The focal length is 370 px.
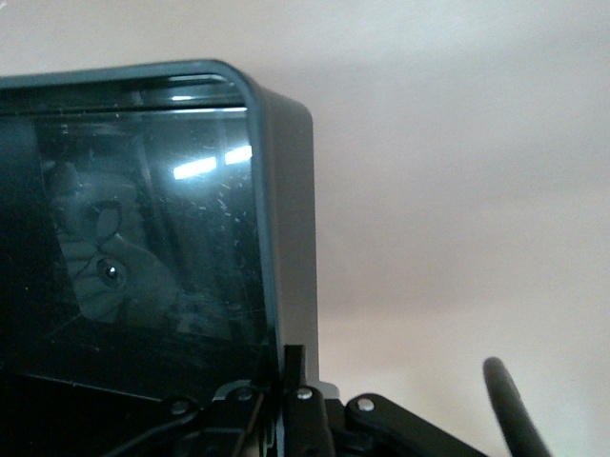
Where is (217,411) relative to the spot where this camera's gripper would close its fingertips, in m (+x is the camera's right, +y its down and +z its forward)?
(-0.016, -0.005, -0.054)

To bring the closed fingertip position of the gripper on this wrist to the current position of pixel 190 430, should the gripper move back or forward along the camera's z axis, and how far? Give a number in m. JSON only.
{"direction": "back", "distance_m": 0.059}

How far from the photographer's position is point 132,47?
1.000 ft

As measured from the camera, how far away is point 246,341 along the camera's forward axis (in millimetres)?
278

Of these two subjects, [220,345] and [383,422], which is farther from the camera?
[220,345]

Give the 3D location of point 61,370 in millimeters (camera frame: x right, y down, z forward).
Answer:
(-208, 120, 310)

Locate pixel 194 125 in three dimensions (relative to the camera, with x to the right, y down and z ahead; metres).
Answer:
(-0.069, -0.064, 0.226)

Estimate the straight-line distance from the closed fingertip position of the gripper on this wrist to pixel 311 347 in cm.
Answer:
4.6

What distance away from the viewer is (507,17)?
0.306 meters

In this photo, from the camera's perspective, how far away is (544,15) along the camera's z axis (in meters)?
0.307

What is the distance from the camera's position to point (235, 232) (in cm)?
25.4

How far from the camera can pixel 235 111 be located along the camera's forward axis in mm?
211

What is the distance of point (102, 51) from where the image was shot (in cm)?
30.6

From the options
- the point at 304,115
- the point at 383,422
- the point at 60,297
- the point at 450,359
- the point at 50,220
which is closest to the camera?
the point at 383,422

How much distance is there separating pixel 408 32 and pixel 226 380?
12.61 inches

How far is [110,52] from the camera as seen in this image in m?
0.306

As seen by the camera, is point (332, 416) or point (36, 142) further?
point (36, 142)

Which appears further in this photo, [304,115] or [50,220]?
[50,220]

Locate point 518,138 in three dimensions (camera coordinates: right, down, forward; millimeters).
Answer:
(199, -86, 344)

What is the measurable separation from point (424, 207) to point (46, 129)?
0.322 metres

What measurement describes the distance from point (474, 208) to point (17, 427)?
424 mm

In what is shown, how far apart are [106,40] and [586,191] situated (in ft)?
1.528

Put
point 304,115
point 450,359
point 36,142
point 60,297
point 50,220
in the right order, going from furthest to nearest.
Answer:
point 450,359 → point 60,297 → point 50,220 → point 36,142 → point 304,115

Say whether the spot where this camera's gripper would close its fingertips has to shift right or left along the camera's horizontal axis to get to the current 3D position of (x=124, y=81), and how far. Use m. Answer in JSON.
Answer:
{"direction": "left", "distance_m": 0.051}

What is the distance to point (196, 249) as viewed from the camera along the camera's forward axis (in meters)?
0.269

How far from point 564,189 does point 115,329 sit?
0.443 metres
